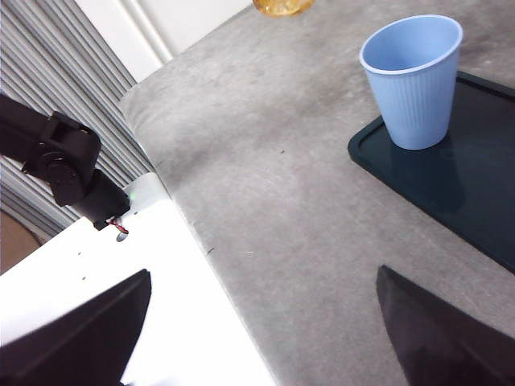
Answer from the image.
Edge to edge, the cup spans 0.077m.
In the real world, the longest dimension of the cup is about 0.120m.
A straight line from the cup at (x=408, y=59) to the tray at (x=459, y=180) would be 0.127m long.
